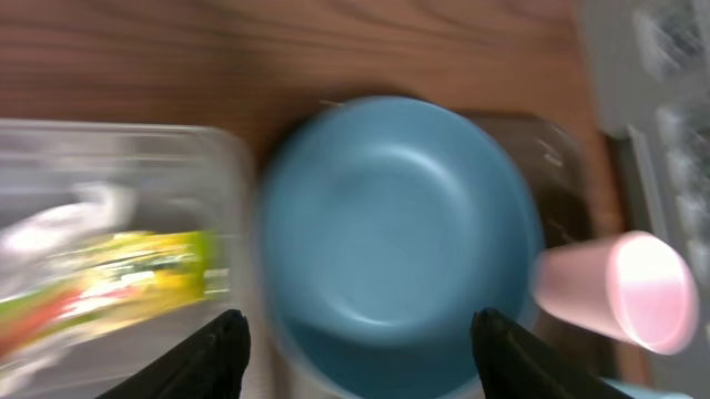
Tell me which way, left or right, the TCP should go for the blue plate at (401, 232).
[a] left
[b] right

b

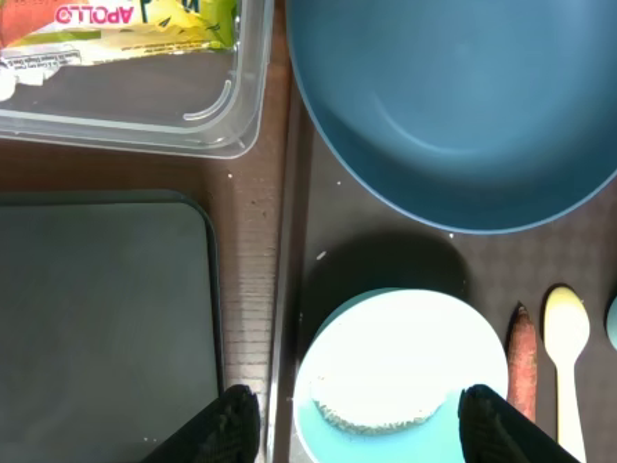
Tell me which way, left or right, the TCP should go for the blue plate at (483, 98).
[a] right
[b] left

a

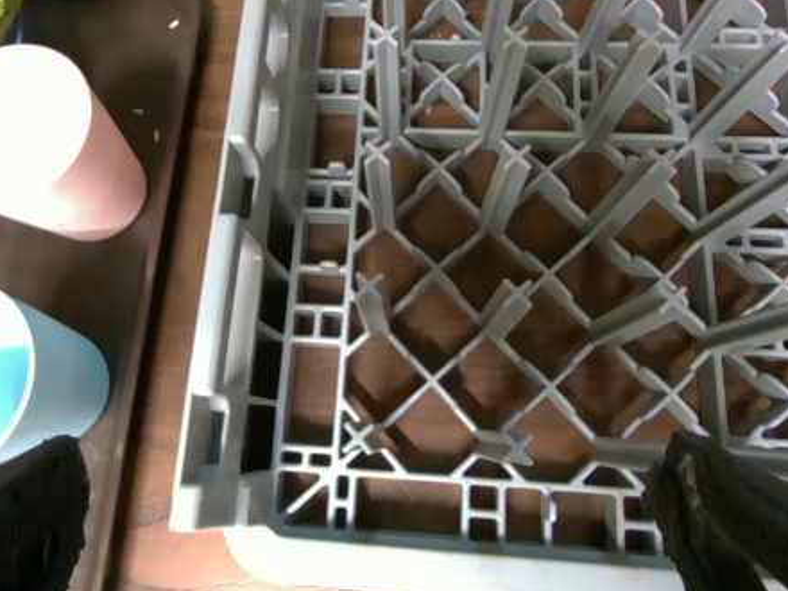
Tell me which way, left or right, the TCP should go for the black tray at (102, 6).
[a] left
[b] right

a

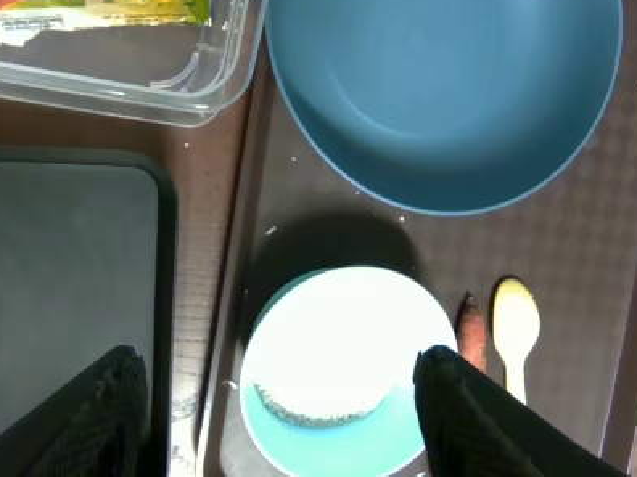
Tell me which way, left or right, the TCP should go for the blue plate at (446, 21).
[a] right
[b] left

a

